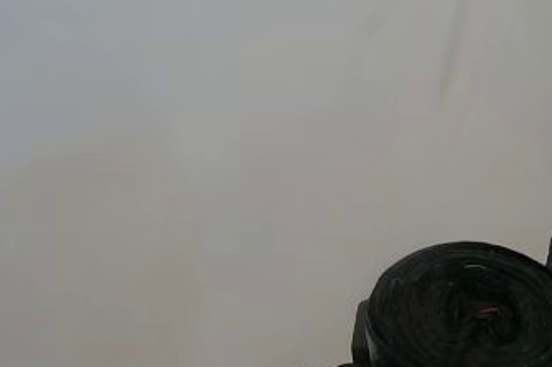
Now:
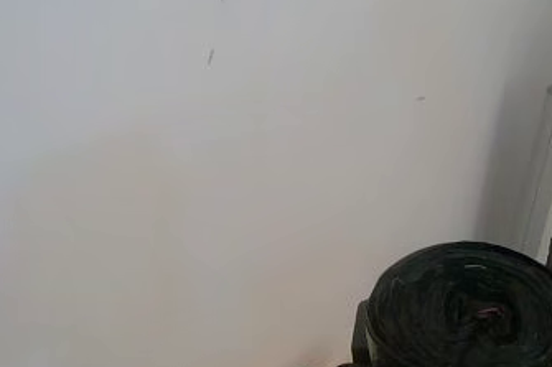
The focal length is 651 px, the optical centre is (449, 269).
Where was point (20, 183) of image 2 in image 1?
[317, 233]
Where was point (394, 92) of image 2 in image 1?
[538, 174]
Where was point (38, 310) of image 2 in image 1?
[310, 315]
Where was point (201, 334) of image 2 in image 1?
hidden
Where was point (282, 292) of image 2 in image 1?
hidden
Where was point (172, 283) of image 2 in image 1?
hidden
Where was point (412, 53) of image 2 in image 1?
out of view
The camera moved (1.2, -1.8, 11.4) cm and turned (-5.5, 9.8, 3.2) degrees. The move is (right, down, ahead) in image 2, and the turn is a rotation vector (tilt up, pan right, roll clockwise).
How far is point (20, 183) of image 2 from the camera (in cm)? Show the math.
Same point in image 1: (317, 233)
Lens distortion: too large to triangulate
Depth by eye ≈ 21.3 cm
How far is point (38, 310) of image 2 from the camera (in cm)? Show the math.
Same point in image 1: (310, 315)
Lens distortion: too large to triangulate
Depth by eye ≈ 23.7 cm
